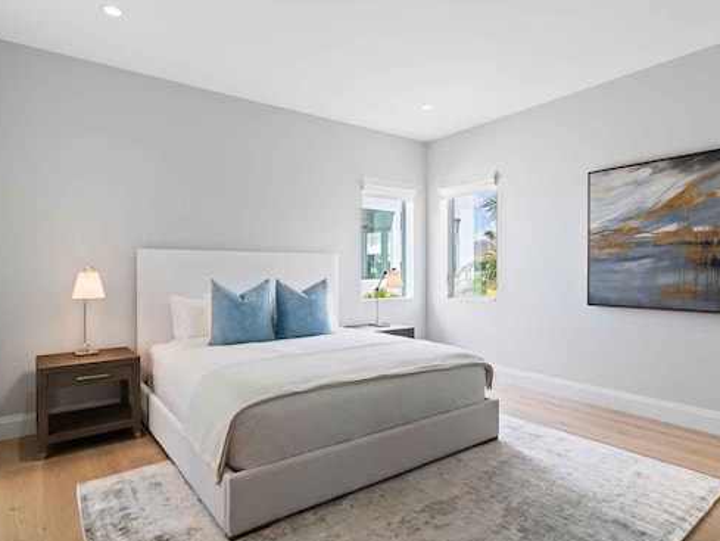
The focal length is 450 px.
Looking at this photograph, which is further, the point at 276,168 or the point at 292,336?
the point at 276,168

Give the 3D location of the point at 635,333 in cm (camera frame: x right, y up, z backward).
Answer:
(220, -51, -365)

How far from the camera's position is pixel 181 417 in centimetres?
260

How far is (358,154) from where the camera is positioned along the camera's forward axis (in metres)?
4.94

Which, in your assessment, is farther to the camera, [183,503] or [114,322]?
[114,322]

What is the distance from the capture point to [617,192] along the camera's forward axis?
3722 millimetres

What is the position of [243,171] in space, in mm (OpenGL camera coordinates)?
(-1059, 895, -4125)

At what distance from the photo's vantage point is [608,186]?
3.78 m

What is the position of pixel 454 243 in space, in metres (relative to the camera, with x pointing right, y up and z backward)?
(1.11, 0.31, -5.38)

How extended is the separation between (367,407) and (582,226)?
273cm

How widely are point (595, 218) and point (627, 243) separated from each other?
1.12 feet

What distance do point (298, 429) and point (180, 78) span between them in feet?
9.89

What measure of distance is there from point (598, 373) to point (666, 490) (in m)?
1.55

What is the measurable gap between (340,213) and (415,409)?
266 cm

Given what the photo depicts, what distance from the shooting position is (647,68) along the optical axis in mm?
3534

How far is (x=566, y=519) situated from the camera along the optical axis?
2.13 metres

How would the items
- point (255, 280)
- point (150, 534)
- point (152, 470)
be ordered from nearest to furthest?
1. point (150, 534)
2. point (152, 470)
3. point (255, 280)

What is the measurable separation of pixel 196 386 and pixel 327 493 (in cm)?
88

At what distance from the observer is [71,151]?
3.30 m

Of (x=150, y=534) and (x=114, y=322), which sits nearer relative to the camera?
(x=150, y=534)

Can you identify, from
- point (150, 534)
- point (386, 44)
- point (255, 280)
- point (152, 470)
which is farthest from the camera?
point (255, 280)

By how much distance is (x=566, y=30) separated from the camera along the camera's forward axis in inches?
116

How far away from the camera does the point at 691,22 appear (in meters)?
2.89
